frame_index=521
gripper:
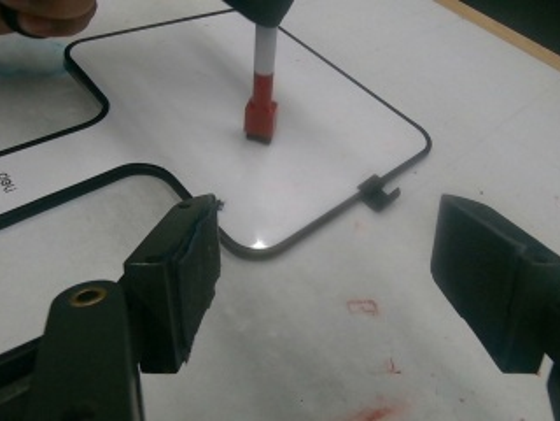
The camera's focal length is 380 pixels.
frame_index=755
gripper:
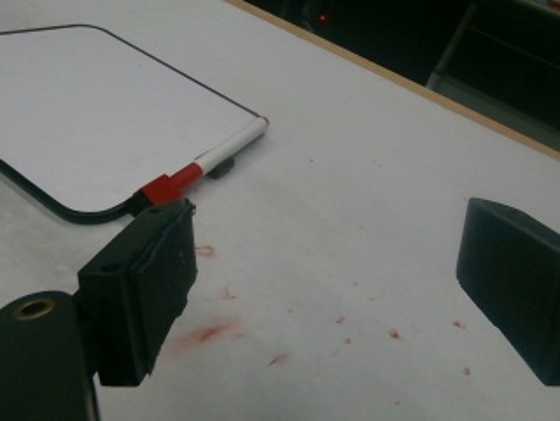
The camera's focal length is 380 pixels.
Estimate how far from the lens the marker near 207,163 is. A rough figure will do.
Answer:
225 millimeters
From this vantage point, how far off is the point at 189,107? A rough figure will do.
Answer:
279 millimeters
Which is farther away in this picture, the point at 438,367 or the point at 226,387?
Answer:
the point at 438,367
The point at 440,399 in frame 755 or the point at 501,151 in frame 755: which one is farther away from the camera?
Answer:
the point at 501,151 in frame 755
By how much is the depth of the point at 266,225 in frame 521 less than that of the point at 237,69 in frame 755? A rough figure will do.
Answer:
174 millimeters
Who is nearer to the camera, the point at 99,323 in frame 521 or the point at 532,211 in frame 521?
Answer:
the point at 99,323 in frame 521
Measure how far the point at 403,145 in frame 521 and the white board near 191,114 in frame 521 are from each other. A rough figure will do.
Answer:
133 millimeters
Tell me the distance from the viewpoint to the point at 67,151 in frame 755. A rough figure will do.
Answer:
215 millimeters
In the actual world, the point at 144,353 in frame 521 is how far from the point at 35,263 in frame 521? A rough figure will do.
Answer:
115 millimeters
